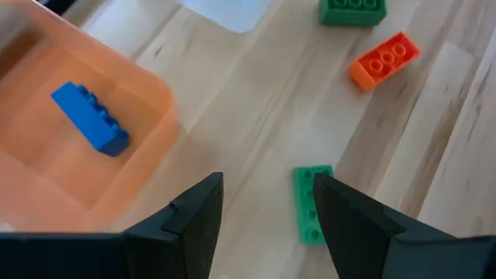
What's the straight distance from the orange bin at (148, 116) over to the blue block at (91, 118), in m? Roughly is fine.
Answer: Straight line: 0.05 meters.
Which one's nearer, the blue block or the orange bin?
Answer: The blue block is nearer.
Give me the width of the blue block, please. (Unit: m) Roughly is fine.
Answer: 0.03 meters or so.
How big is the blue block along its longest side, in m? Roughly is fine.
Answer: It's 0.07 meters long.
